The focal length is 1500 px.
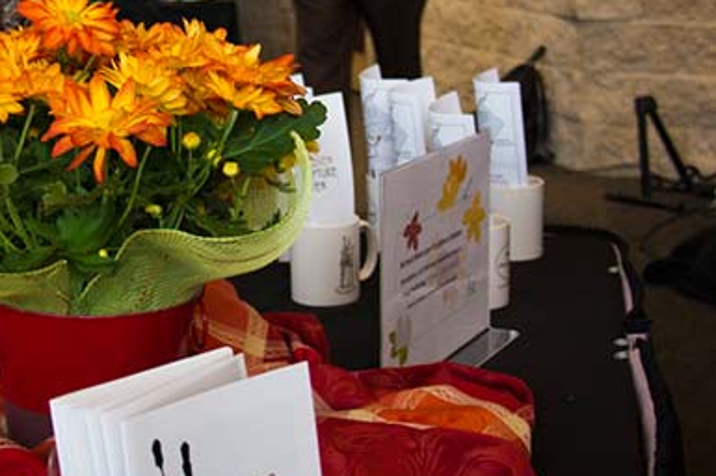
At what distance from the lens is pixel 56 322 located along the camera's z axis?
1.14m

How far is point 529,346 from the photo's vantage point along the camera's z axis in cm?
160

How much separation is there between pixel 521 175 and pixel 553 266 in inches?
5.7

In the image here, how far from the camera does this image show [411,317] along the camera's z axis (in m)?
1.44

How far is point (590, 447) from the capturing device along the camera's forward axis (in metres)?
1.32

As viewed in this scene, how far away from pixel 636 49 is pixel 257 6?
128 inches

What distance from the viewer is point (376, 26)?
4.76 metres

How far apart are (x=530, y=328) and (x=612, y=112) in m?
3.73

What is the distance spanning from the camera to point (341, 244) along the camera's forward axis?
1704 millimetres

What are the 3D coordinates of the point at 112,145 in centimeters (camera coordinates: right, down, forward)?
(-16, -6, 98)

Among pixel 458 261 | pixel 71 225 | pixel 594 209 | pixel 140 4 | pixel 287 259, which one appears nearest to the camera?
pixel 71 225

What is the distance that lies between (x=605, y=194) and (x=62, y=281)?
4067 millimetres

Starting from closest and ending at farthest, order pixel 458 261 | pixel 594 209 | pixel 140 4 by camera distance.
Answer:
1. pixel 458 261
2. pixel 140 4
3. pixel 594 209

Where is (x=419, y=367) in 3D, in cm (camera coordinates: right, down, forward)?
(6, 12, 136)

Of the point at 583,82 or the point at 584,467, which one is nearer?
the point at 584,467

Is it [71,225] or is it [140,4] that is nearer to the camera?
[71,225]

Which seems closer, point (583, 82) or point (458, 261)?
point (458, 261)

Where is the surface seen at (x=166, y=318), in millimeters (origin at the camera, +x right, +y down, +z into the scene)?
(-150, 63, 1168)

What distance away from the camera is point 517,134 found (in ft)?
6.01

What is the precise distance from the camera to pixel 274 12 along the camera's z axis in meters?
7.93

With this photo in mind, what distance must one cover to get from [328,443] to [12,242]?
0.28 m

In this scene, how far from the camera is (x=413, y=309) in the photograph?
1.44 metres

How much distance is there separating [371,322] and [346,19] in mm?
3312
